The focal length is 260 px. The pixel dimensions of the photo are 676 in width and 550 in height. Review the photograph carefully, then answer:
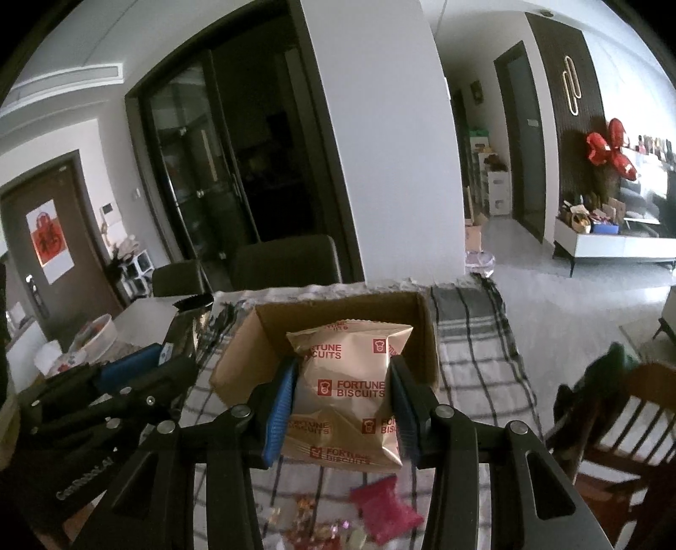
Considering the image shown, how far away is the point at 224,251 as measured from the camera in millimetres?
1795

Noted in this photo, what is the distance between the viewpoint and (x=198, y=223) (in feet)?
5.583

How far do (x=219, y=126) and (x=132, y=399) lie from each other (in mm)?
1755

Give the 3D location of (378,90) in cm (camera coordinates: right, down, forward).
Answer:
(17.0, -94.8, 95.7)

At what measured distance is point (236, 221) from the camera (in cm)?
164.0

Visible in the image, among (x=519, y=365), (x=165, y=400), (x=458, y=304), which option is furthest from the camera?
(x=458, y=304)

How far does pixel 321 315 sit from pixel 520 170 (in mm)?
3300

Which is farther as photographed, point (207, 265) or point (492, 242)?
point (492, 242)

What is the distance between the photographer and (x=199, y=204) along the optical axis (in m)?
1.615

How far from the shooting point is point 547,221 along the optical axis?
183.7 cm

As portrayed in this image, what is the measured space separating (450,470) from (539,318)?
1.745 m

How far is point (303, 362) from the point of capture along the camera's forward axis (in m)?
0.110

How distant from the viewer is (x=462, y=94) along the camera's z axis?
2829 mm

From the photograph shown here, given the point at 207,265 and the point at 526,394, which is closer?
the point at 526,394

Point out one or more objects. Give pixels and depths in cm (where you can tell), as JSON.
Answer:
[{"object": "wooden chair", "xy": [625, 423]}, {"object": "red packet", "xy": [384, 508], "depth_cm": 20.1}, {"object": "white bowl", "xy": [95, 338]}]

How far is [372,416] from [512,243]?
2.727 metres

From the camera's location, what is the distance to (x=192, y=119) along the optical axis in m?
1.262

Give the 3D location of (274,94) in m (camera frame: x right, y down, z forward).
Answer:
(-0.411, -1.187, 1.210)
